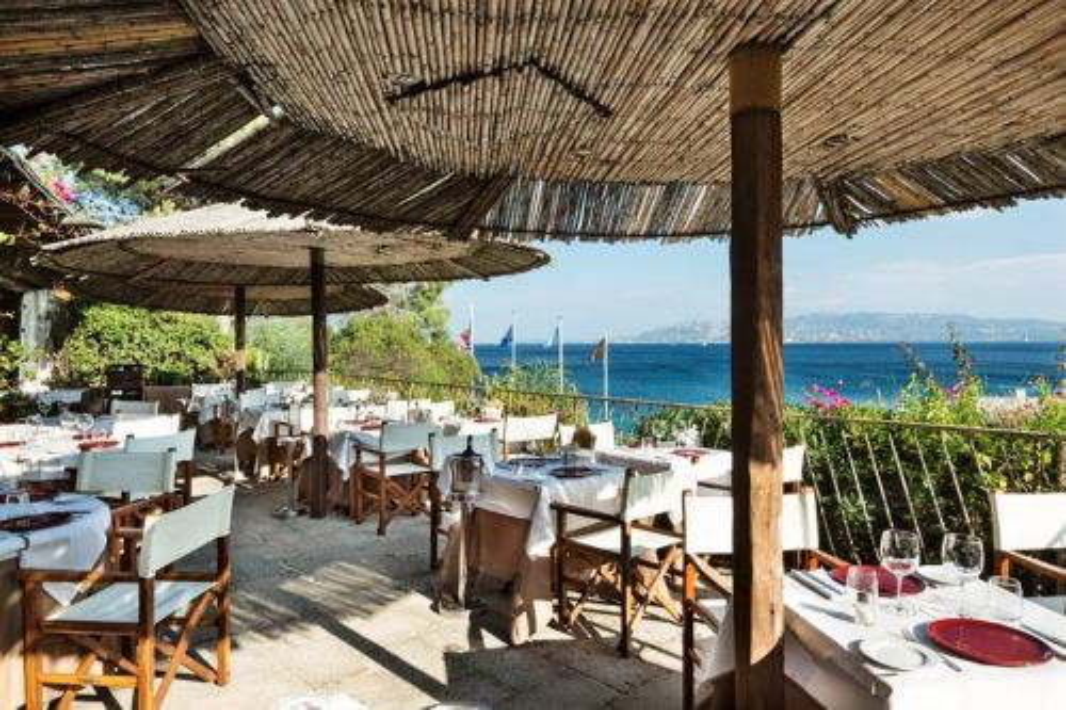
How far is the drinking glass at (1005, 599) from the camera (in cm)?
222.9
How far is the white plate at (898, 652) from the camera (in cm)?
189.5
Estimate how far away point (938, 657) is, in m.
1.924
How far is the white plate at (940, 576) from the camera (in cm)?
255.7
